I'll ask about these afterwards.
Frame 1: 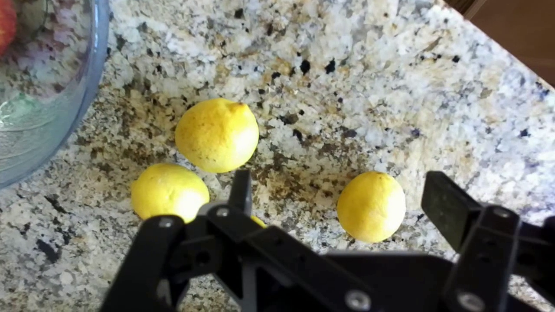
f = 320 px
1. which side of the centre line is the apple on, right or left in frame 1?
Left.
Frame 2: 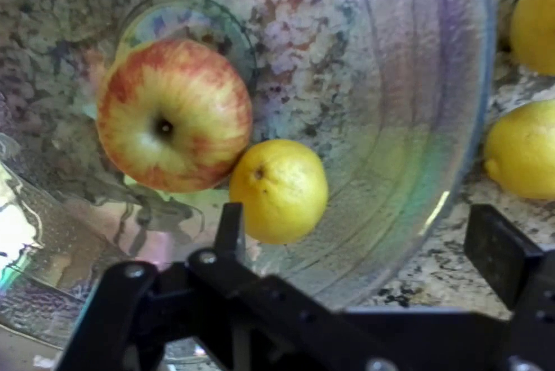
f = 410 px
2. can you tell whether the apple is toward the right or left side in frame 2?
Left.
